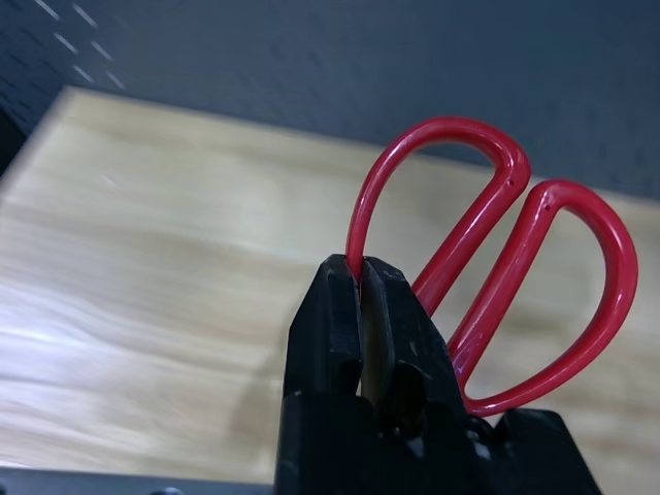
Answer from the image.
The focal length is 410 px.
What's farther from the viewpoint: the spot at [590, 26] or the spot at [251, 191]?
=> spot at [251, 191]
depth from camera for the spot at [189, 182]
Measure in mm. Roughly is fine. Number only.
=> 299
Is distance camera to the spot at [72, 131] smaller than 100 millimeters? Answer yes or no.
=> no
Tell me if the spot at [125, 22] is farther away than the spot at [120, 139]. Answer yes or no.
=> no
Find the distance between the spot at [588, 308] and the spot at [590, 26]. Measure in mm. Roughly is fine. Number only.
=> 157
